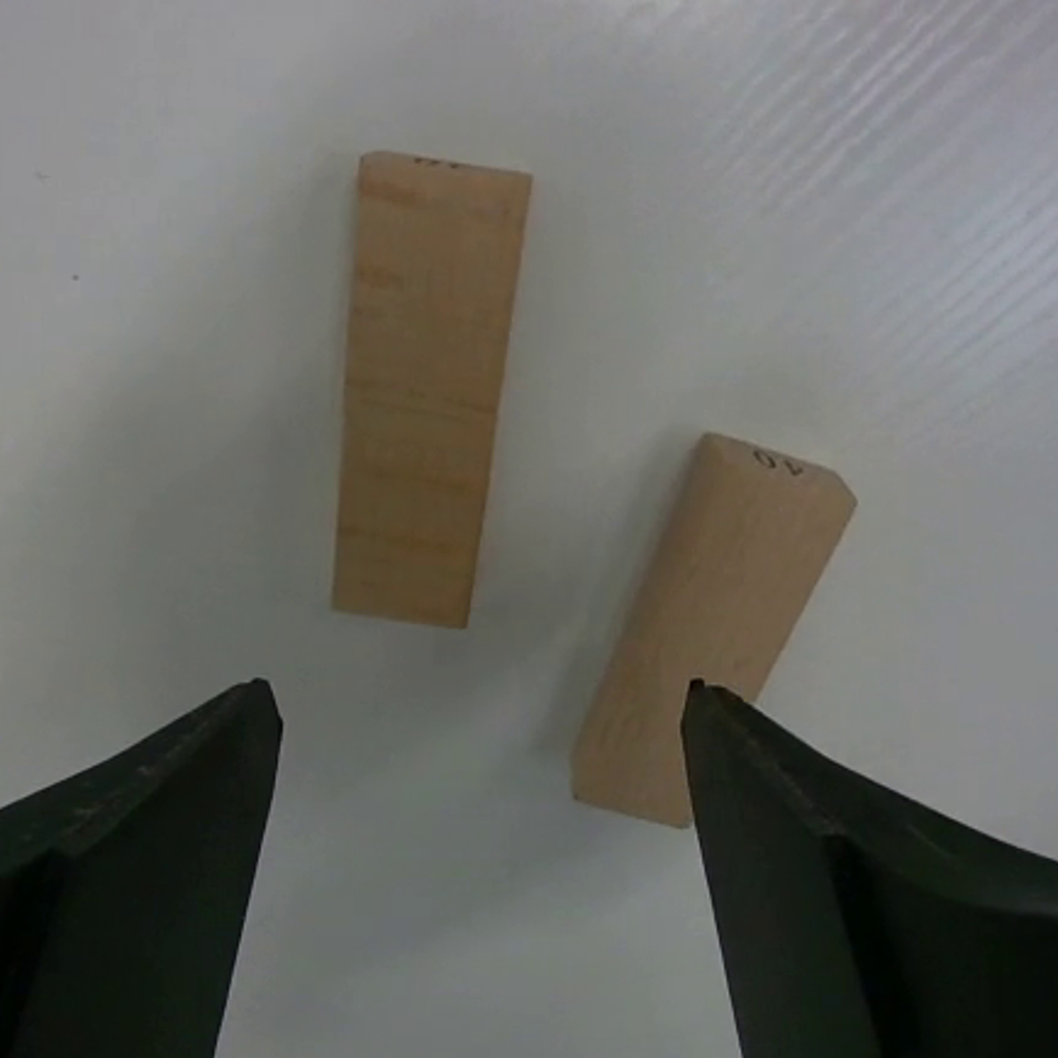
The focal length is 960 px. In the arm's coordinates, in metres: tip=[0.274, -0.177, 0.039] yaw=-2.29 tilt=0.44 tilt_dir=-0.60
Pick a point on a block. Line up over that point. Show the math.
Block: at (442, 225)
Where the gripper would land: (492, 605)
Gap right in the picture ≈ -0.005 m
Gap up in the picture ≈ 0.068 m
Picture right, in the arm's axes = (cos(yaw), sin(yaw)) = (cos(-2.29), sin(-2.29)) = (-0.659, -0.752)
Picture up, in the arm's axes = (-sin(yaw), cos(yaw)) = (0.752, -0.659)
Move = gap right * picture right + gap up * picture up = -0.005 * (-0.659, -0.752) + 0.068 * (0.752, -0.659) = (0.054, -0.041) m
Goal = tip + move = (0.274, -0.177) + (0.054, -0.041) = (0.328, -0.218) m
Distance to move = sqrt(0.054^2 + (-0.041)^2) = 0.068 m
Lined up to begin with (within 0.02 m)? 0.068 >= 0.02, so no
